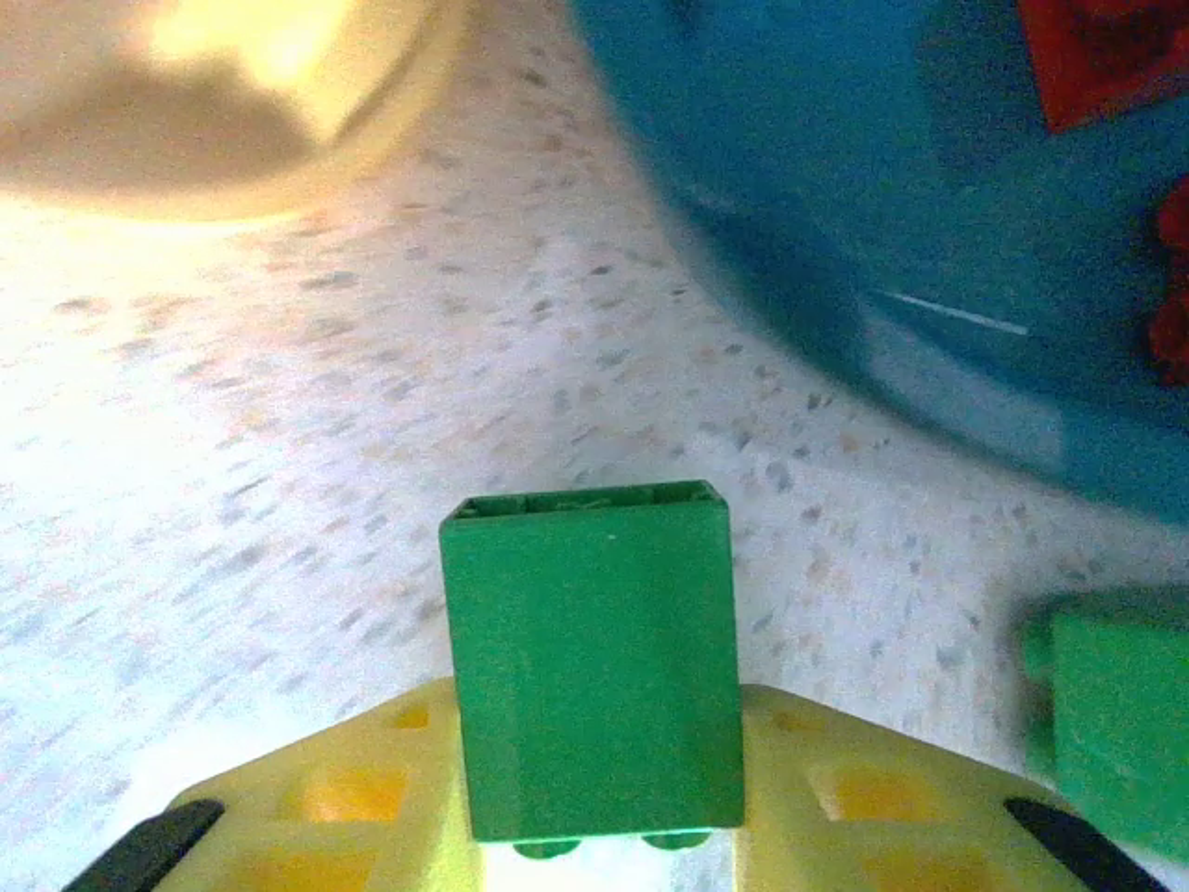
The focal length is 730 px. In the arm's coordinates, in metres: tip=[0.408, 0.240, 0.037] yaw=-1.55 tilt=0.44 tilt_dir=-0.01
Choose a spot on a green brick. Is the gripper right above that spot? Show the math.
Green brick: at (591, 660)
Going straight down, the gripper lands at: (608, 723)
Gap right in the picture ≈ -0.002 m
Gap up in the picture ≈ 0.012 m
Picture right, in the arm's axes = (cos(yaw), sin(yaw)) = (cos(-1.55), sin(-1.55)) = (0.021, -1.000)
Picture up, in the arm's axes = (-sin(yaw), cos(yaw)) = (1.000, 0.021)
Move = gap right × picture right + gap up × picture up = -0.002 × (0.021, -1.000) + 0.012 × (1.000, 0.021) = (0.012, 0.002) m
New position = tip + move = (0.408, 0.240) + (0.012, 0.002) = (0.420, 0.242) m
Distance to move = √(0.012² + 0.002²) = 0.012 m
Lined up (within 0.02 m)? 0.012 < 0.02, so yes
